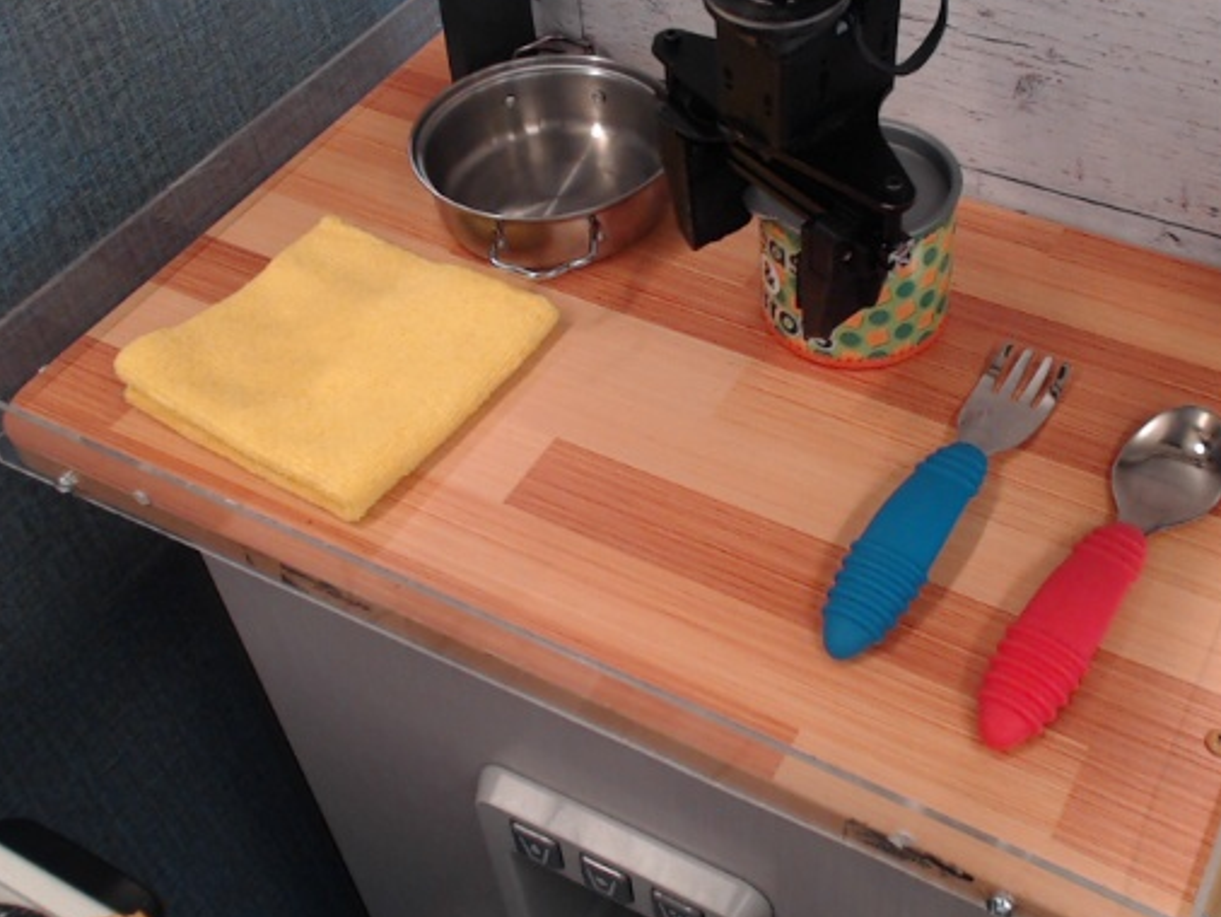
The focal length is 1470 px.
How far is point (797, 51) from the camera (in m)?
0.387
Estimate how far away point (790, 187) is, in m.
0.428
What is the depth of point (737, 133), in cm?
41.7
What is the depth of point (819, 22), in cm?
37.7
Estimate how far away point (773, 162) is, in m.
0.432
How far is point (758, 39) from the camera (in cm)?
38.7
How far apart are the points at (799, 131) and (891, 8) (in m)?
0.042
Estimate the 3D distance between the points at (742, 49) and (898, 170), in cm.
5.4
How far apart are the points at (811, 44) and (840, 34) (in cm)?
1.1
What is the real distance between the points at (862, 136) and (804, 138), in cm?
1.6
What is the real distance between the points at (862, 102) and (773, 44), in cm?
4.6
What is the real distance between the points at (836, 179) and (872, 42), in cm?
4.1
